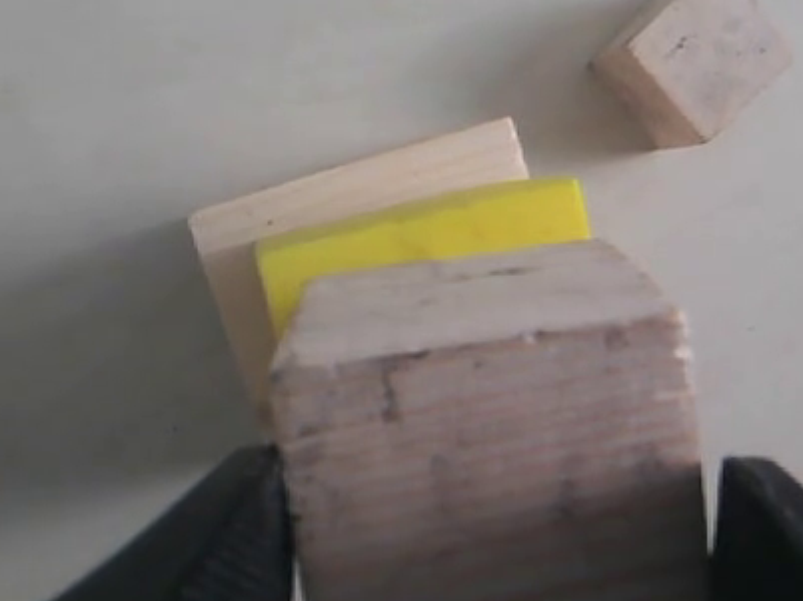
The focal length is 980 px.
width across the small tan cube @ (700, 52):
0.048 metres
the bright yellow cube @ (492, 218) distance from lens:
0.179 metres
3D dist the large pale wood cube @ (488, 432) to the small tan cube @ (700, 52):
0.205 metres
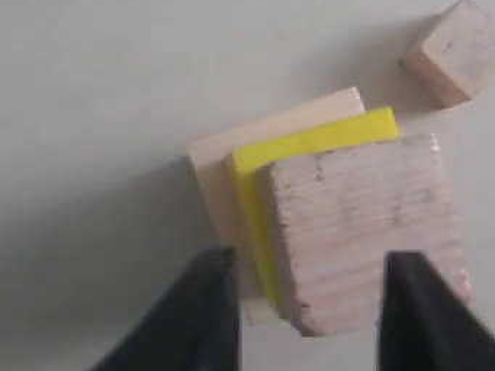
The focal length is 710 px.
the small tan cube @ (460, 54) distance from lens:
0.366 metres
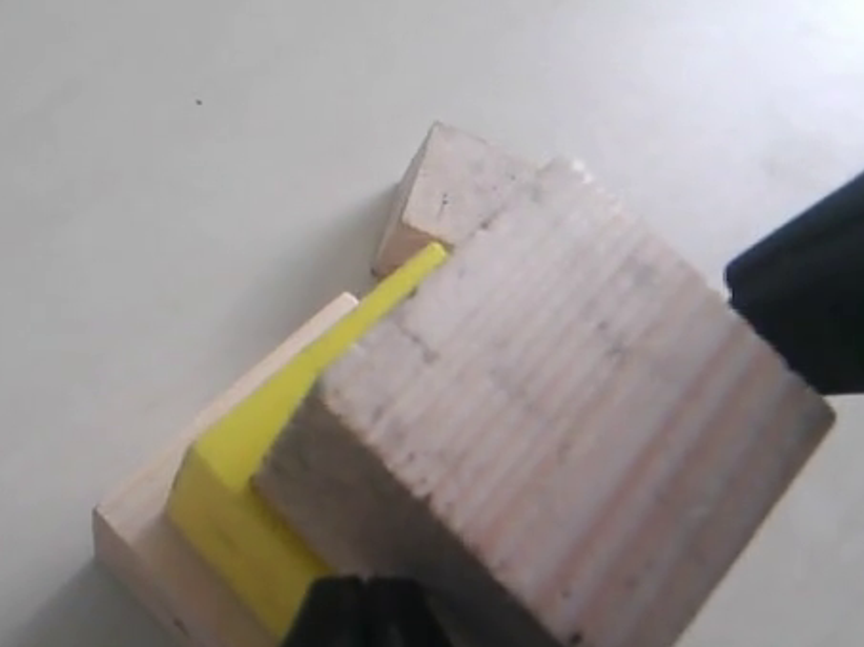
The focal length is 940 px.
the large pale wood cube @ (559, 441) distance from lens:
0.108 metres
